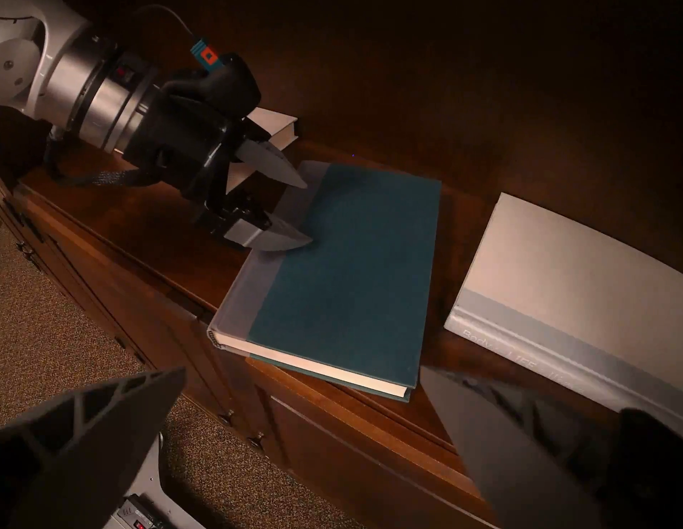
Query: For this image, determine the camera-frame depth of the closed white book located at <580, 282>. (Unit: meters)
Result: The closed white book located at <580, 282> sits about 0.320 meters away.
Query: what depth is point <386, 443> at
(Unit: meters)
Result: Around 0.254 meters.
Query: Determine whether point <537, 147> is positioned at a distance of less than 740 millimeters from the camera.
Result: Yes.
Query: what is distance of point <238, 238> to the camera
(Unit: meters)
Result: The depth is 0.268 meters.
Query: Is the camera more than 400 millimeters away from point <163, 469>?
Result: Yes.
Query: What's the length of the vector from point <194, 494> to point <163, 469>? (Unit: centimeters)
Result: approx 11.8 centimeters
